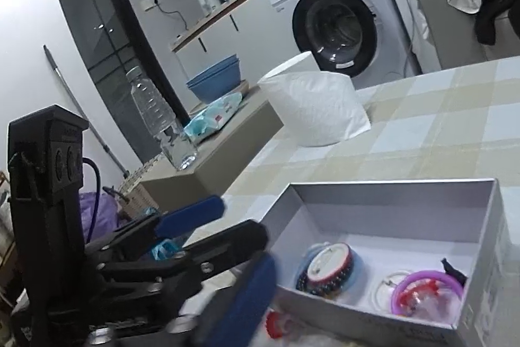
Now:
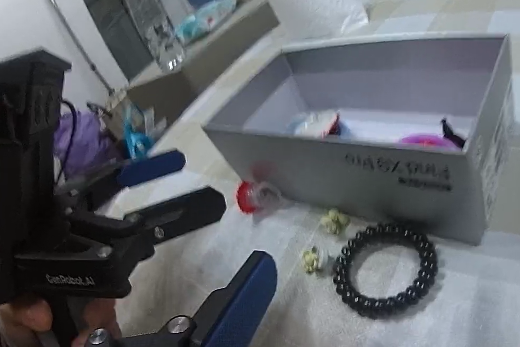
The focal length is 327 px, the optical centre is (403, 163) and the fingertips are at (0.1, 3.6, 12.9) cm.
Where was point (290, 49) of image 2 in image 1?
[298, 182]
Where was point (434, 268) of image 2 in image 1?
out of view
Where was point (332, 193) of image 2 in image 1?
[351, 328]
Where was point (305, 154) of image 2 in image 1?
[324, 303]
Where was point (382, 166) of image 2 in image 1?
[390, 326]
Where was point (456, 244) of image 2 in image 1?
out of view
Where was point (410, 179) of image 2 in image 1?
[414, 336]
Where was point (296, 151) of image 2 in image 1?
[316, 301]
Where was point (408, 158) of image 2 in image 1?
[411, 326]
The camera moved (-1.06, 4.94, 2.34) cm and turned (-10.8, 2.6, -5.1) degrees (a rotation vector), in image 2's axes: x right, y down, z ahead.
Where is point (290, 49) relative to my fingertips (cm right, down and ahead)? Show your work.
Match in image 1: (298, 182)
Lens distortion: too large to triangulate
Estimated depth ≈ 24.1 cm
Right of the camera ≈ -9.1 cm
Down from the camera ≈ -9.2 cm
From the fingertips = (right, down, depth) - fingertips = (-9.1, -9.2, 24.1) - (0.1, 3.6, 12.9) = (-9.2, -12.8, 11.2) cm
Between the fingers? no
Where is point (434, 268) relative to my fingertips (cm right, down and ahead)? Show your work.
Match in image 1: out of view, so can't triangulate
Estimated depth ≈ 14.6 cm
Right of the camera ≈ 1.4 cm
Down from the camera ≈ 4.9 cm
From the fingertips = (right, down, depth) - fingertips = (1.4, 4.9, 14.6) - (0.1, 3.6, 12.9) = (1.3, 1.3, 1.7) cm
Between the fingers? maybe
